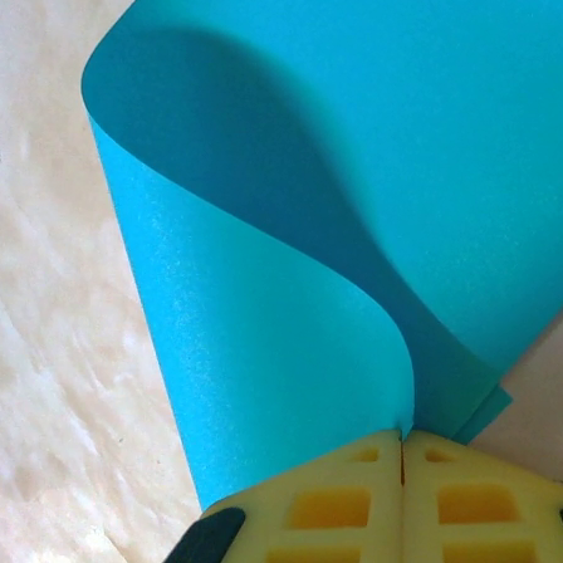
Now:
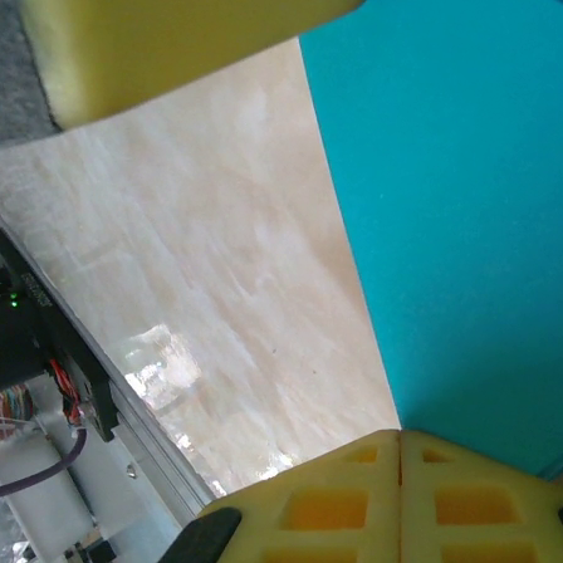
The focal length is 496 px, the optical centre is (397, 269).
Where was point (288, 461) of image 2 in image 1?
[114, 547]
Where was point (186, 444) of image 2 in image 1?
out of view
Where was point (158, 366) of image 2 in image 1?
out of view
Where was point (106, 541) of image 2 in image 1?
out of view
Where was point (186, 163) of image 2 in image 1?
[62, 266]
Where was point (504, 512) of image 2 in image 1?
on the gripper
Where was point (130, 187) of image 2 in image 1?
out of view
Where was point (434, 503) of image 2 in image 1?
on the gripper
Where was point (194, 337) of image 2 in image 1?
[28, 419]
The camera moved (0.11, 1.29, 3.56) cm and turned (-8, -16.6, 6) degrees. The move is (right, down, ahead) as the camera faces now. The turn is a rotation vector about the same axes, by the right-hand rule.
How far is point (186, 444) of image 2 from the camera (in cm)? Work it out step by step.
Match in image 1: out of view, so can't triangulate
Estimated depth ≈ 22.3 cm
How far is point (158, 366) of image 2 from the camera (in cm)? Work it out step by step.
Match in image 1: out of view, so can't triangulate
Estimated depth ≈ 21.0 cm
